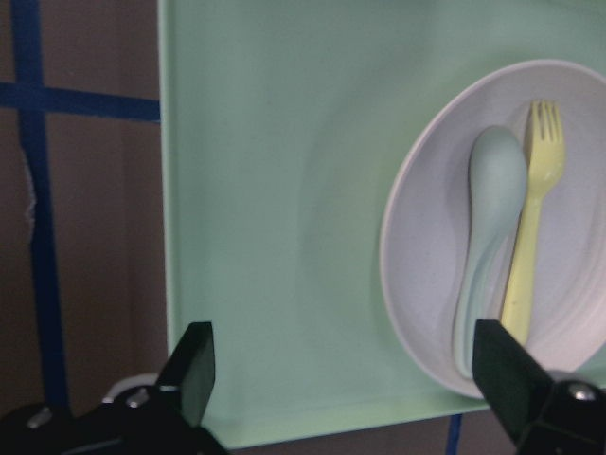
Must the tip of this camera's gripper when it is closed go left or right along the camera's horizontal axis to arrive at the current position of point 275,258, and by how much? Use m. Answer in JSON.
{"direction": "left", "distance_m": 0.030}

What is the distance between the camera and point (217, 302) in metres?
0.225

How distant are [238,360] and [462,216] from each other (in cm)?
15.0

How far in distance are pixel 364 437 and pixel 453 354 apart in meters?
0.076

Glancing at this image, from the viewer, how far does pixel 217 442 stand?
0.078 m

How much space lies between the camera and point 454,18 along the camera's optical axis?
0.777 ft

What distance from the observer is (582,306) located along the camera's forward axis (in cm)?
29.4

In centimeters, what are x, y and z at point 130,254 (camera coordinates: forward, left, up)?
(20.8, 8.5, -1.3)

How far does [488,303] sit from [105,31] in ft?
0.837

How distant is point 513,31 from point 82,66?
8.86 inches

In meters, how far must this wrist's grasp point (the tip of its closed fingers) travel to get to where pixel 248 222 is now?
0.087

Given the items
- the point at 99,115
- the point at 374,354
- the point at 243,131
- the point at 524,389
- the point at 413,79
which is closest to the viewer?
the point at 524,389

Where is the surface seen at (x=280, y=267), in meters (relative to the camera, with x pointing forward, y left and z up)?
(0.234, 0.016, -0.022)

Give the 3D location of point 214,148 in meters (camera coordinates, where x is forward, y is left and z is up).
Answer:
(0.211, 0.046, 0.037)

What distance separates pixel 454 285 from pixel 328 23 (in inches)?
6.45

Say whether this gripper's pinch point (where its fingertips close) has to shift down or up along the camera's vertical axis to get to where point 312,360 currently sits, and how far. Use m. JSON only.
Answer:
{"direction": "down", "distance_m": 0.038}

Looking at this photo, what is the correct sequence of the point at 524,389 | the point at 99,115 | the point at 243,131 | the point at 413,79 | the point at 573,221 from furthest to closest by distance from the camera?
the point at 573,221 > the point at 413,79 > the point at 243,131 > the point at 99,115 > the point at 524,389

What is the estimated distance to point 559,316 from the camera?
0.295 m

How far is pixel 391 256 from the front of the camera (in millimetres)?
243

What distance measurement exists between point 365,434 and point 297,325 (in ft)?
0.302

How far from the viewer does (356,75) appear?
226mm

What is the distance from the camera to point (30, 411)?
9.3 centimetres

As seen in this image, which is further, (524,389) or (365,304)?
(365,304)

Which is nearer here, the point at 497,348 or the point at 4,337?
the point at 497,348

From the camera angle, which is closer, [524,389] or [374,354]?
[524,389]

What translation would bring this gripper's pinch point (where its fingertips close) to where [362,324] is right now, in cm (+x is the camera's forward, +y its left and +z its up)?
(9.8, -1.8, -1.9)

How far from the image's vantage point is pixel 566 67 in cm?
23.3
